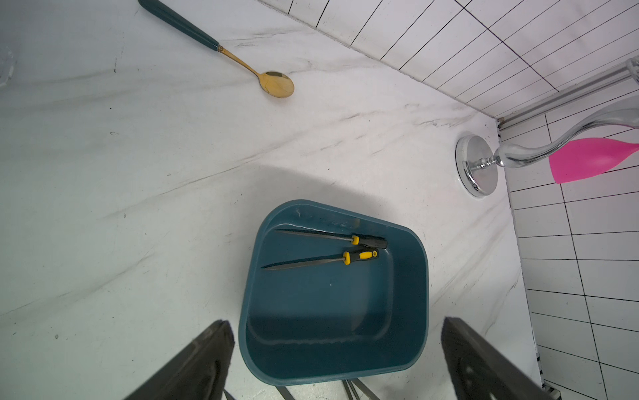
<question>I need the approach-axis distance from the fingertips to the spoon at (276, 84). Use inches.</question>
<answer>11.6 in</answer>
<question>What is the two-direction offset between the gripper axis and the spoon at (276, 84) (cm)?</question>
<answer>left 7.6 cm, up 8.3 cm</answer>
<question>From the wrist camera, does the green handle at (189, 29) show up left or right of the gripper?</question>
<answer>left</answer>
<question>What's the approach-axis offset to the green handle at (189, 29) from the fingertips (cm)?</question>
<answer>27.0 cm</answer>
